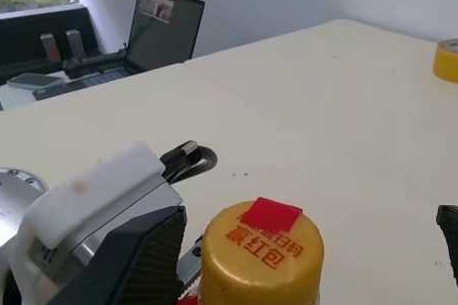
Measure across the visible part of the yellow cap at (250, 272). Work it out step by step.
Actual size ≈ 2.6 cm
Endpoints: (203, 266), (319, 281)
Size in pixels = √((319 - 203)² + (281 - 266)²) = 117 px
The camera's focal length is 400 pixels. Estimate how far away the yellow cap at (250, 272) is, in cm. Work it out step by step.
Depth = focal length · actual size / size in pixels = 400 · 2.6 / 117 = 8.9 cm
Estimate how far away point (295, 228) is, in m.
0.093
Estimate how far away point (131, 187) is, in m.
0.131
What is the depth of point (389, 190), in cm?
36.4
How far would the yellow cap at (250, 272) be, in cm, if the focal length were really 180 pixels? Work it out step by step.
Depth = focal length · actual size / size in pixels = 180 · 2.6 / 117 = 4.0 cm
